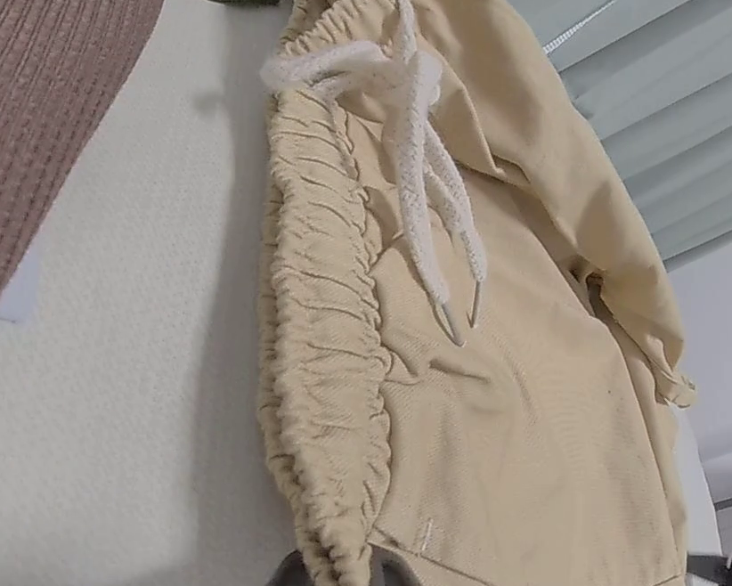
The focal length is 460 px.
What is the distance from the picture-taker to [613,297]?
0.808 feet

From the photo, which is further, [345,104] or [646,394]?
[646,394]

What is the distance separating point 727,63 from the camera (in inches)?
45.29

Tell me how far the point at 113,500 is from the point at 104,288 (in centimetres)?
3.7

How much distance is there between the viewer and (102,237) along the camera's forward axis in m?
0.080

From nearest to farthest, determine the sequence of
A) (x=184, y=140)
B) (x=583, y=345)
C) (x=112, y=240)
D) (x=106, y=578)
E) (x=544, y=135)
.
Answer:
(x=106, y=578)
(x=112, y=240)
(x=184, y=140)
(x=544, y=135)
(x=583, y=345)

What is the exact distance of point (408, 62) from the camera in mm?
126

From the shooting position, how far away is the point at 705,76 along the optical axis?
47.46 inches

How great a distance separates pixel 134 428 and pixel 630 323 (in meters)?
0.274

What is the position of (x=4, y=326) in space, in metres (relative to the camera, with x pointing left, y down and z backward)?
(0.057, 0.005, -0.061)

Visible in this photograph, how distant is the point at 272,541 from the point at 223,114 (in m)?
0.110

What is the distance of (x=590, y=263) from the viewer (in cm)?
22.2

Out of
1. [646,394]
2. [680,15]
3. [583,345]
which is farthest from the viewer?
[680,15]

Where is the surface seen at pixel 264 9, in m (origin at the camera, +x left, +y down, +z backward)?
(0.040, -0.115, -0.167)

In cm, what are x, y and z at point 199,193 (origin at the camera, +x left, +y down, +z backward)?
(3.9, -2.4, -10.5)

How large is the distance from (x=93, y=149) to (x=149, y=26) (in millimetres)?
34

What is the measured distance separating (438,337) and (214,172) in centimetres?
7.8

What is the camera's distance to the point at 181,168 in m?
0.103

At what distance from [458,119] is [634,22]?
1380 mm

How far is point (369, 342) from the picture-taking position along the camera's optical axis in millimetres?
113

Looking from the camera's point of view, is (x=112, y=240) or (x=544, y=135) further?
(x=544, y=135)

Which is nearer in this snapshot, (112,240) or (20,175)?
(20,175)

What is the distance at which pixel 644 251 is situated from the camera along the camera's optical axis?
0.718 feet
